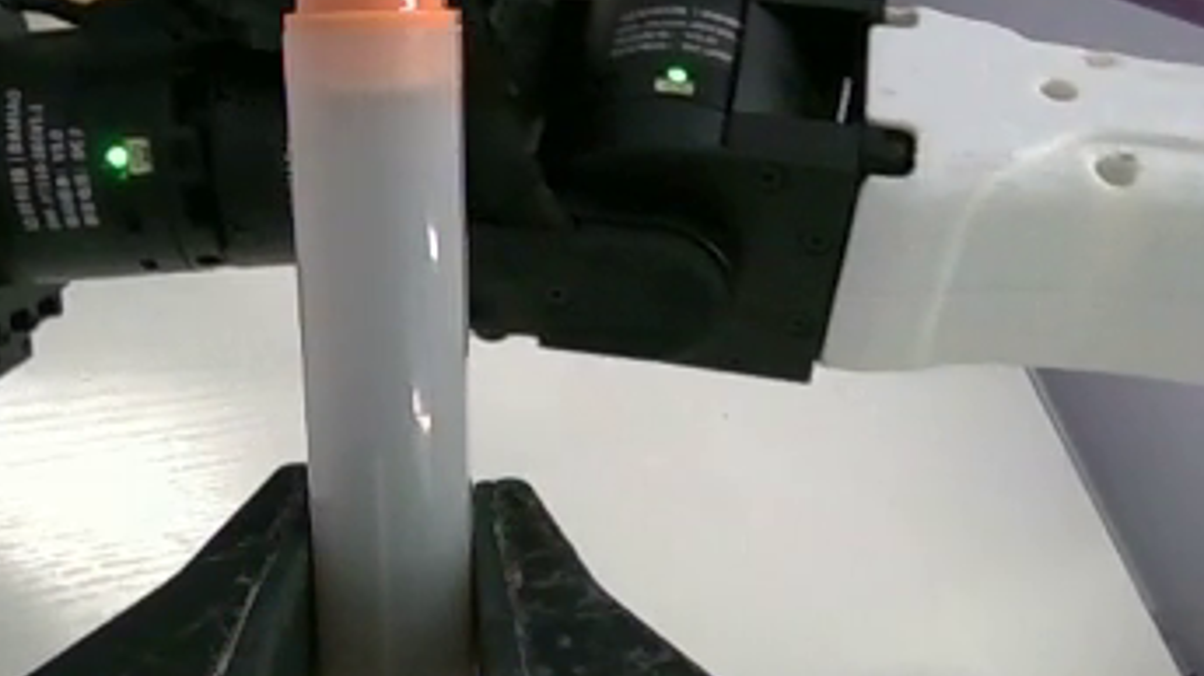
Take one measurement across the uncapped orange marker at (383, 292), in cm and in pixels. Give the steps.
Actual size: about 1.3 cm
Endpoints: (302, 295), (467, 289)
Size in pixels = sqrt((467 - 302)^2 + (295 - 289)^2) = 165 px
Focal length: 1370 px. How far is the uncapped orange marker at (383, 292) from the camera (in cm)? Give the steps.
Depth = focal length * actual size / size in pixels = 1370 * 1.3 / 165 = 10.8 cm
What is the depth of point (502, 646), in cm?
9.6
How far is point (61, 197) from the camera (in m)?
0.284
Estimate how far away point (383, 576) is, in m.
0.113
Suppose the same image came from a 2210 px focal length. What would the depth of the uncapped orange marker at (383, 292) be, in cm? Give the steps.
Depth = focal length * actual size / size in pixels = 2210 * 1.3 / 165 = 17.4 cm
